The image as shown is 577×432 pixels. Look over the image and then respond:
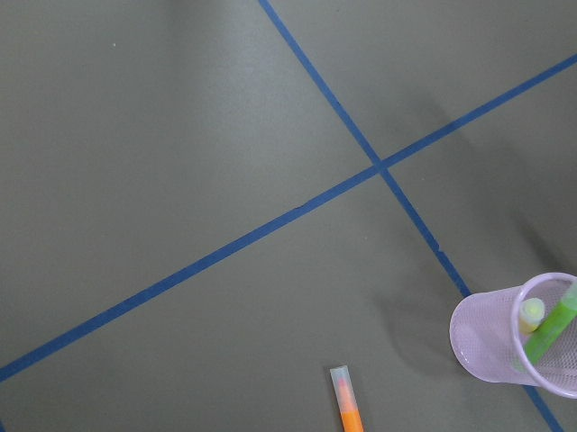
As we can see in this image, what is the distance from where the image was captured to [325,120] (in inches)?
17.38

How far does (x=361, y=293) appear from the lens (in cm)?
39.4

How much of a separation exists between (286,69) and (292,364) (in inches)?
11.85

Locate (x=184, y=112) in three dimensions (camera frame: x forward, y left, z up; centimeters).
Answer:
(41.9, 10.4, 10.5)

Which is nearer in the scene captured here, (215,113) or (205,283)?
(205,283)

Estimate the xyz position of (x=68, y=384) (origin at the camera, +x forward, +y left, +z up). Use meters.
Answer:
(0.336, 0.177, -0.135)

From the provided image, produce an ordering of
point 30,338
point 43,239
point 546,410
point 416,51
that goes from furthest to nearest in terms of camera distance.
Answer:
point 416,51
point 546,410
point 43,239
point 30,338

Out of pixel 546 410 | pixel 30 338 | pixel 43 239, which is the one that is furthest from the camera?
pixel 546 410

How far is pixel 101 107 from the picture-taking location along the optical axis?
40.7 centimetres

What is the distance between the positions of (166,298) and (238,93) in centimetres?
21.9

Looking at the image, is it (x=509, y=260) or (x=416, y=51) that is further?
(x=416, y=51)

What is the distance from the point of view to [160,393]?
1.130 feet

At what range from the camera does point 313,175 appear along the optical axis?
421 millimetres

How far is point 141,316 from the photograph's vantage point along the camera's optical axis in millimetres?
359

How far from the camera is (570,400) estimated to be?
0.396m

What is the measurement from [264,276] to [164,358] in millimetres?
110

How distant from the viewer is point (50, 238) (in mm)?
366

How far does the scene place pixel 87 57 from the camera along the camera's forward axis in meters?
0.420

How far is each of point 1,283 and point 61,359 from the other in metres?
0.083

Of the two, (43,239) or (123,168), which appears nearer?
(43,239)

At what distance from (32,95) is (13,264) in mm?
163

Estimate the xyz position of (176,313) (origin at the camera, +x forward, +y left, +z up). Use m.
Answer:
(0.364, 0.098, -0.084)

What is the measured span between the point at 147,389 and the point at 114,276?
0.324 ft
